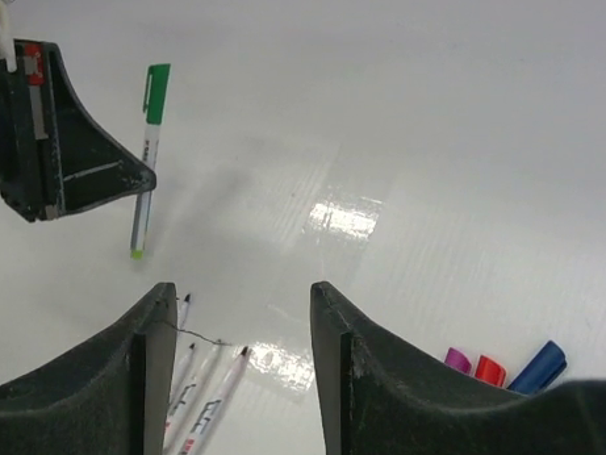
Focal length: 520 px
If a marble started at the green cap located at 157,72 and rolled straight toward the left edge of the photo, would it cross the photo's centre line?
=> no
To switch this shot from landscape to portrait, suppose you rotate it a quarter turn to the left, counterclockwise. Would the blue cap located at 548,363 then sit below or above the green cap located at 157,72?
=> above
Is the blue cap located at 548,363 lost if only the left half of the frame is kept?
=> yes
